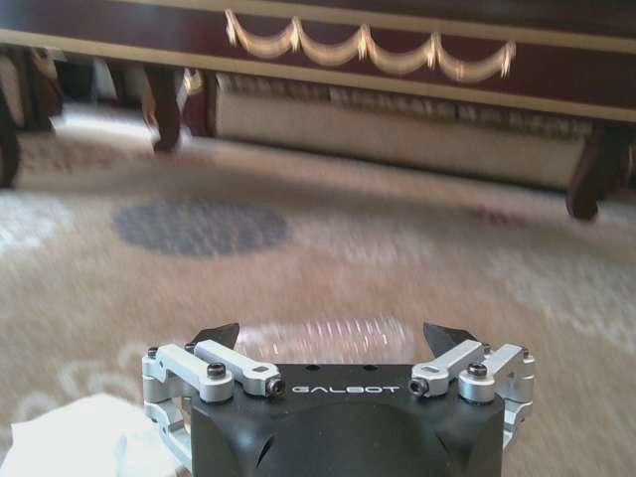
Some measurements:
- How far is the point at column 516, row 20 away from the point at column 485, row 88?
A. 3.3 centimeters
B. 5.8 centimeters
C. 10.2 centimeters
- C.
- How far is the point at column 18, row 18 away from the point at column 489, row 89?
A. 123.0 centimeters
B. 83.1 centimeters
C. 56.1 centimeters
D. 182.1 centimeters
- B.
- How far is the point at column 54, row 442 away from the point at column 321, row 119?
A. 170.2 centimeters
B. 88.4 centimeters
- A.
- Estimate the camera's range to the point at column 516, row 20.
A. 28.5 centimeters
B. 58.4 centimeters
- B.
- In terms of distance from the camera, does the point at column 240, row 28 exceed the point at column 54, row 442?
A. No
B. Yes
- B.
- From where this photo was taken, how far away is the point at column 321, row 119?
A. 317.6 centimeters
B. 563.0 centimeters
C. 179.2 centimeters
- C.
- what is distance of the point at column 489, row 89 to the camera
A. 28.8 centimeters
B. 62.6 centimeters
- B.
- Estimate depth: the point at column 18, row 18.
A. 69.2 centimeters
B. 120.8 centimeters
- A.
